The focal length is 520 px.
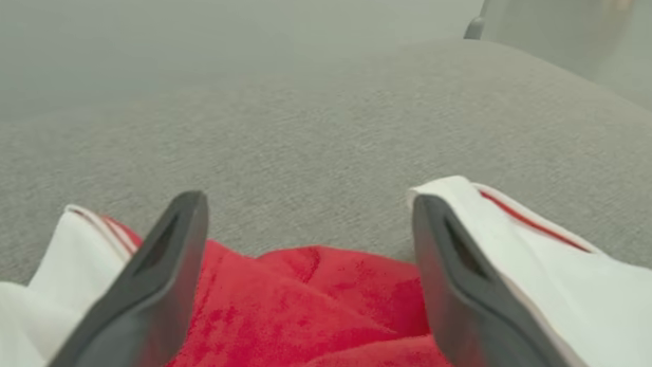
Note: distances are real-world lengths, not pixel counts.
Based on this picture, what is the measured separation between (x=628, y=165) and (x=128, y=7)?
54.5cm

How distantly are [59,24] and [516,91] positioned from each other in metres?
0.492

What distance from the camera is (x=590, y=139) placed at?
432mm

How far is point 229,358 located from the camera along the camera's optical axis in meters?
0.162

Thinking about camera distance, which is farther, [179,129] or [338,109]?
[338,109]

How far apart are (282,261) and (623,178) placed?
0.301 metres

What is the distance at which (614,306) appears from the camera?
158 mm

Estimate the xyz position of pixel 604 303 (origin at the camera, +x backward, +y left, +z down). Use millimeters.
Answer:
(-158, -84, 36)

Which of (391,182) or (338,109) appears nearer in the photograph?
(391,182)

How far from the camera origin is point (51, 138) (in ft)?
0.985

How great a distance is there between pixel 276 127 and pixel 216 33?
1.326 feet

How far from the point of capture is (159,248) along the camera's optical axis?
0.088 meters

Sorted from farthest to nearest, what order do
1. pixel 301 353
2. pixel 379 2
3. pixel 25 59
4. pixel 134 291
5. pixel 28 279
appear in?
pixel 379 2 > pixel 25 59 > pixel 28 279 > pixel 301 353 > pixel 134 291

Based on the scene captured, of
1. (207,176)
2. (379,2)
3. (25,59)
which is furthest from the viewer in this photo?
(379,2)

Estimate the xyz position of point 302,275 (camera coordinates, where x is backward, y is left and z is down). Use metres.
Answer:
(-0.205, 0.009, 0.036)

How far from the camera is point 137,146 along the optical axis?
0.305m

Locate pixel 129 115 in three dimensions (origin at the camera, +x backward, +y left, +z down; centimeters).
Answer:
(-34.0, 13.3, -4.6)

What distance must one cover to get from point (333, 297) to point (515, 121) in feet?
0.966

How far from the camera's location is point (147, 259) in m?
0.085

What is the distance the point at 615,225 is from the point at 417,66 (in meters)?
0.230

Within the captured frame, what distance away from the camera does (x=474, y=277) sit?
8.2cm

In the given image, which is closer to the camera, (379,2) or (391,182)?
(391,182)

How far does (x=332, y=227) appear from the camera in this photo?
271 millimetres
